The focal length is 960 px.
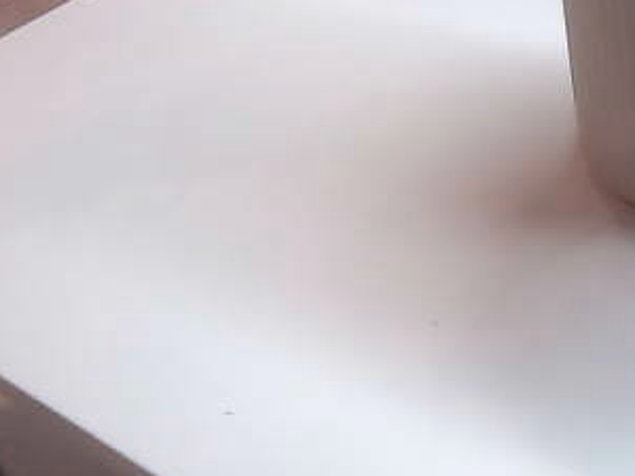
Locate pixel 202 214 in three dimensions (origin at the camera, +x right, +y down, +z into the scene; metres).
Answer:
(-0.070, -0.014, 0.615)

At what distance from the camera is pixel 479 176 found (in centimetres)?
58.4

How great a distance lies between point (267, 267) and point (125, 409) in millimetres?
116

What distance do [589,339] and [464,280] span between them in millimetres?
83

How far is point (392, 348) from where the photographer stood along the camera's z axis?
0.484 meters

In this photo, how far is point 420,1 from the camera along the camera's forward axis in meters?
0.786

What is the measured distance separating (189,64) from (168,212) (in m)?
0.193

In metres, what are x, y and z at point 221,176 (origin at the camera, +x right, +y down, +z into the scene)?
(-0.061, -0.039, 0.645)

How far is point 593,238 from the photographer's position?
1.693 feet

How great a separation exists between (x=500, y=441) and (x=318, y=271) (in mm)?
165

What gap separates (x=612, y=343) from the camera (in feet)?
1.481

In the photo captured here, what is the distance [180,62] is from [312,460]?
1.411 feet

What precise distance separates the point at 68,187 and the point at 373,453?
1.079 feet

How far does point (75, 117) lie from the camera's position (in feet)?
2.459

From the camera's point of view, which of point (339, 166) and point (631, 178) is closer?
point (631, 178)

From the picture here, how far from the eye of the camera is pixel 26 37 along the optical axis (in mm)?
879

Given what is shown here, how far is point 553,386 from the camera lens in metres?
0.438

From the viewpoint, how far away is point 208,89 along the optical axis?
2.431 ft

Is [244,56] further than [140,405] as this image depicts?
Yes

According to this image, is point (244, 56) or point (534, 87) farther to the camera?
point (244, 56)

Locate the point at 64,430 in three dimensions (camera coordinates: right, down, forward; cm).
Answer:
(-12.6, 9.8, 50.7)

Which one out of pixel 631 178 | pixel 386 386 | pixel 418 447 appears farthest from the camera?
pixel 631 178

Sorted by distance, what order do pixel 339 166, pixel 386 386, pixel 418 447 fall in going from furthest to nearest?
pixel 339 166 > pixel 386 386 > pixel 418 447
